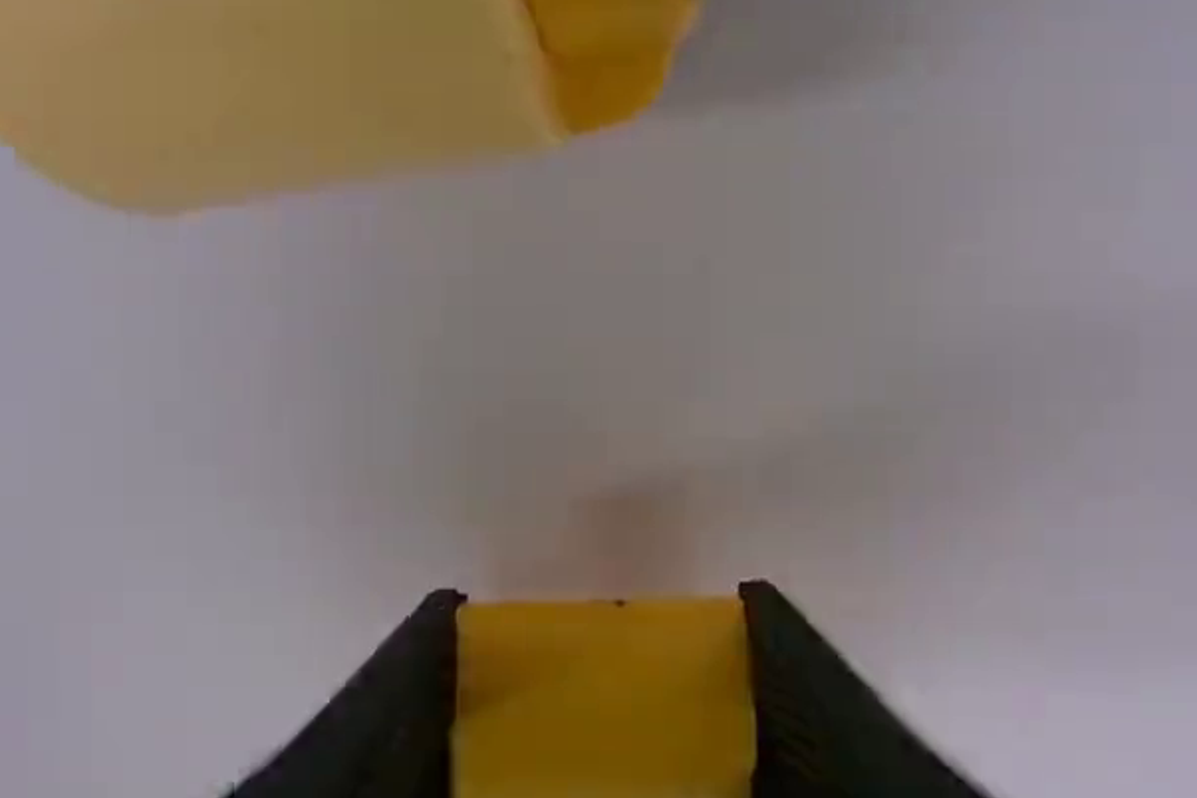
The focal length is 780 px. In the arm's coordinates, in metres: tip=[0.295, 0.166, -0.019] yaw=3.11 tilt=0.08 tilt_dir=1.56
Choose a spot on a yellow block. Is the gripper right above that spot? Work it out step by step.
Yellow block: pixel (604, 735)
Spot straight below the gripper: (607, 631)
Error right in the picture ≈ 0.000 m
Error up in the picture ≈ 0.005 m, after correcting for the viewing angle (in raw pixels, the point is below the landing spot)
Picture right, in the arm's axes = (cos(yaw), sin(yaw)) = (cos(3.11), sin(3.11)) = (-1.000, 0.032)
Picture up, in the arm's axes = (-sin(yaw), cos(yaw)) = (-0.032, -1.000)
Move = error right · picture right + error up · picture up = 0.000 · (-1.000, 0.032) + 0.005 · (-0.032, -1.000) = (0.000, -0.005) m
Goal = tip + move = (0.295, 0.166) + (0.000, -0.005) = (0.295, 0.161) m
Distance to move = √(0.000² + (-0.005)²) = 0.005 m
Lined up (within 0.02 m)? 0.005 < 0.02, so yes
